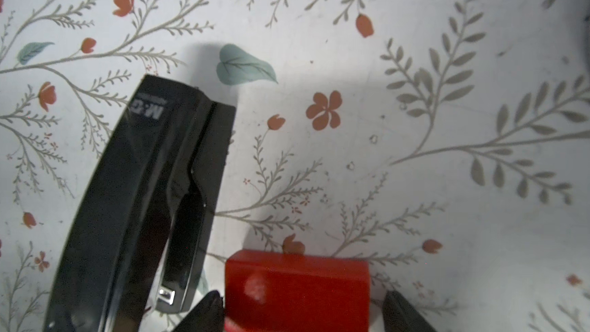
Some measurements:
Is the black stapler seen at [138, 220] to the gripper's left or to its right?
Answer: left
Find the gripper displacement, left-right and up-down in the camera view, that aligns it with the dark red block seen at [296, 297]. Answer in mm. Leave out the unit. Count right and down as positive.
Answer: (-4, -7)
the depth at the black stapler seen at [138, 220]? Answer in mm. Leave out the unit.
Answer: 77
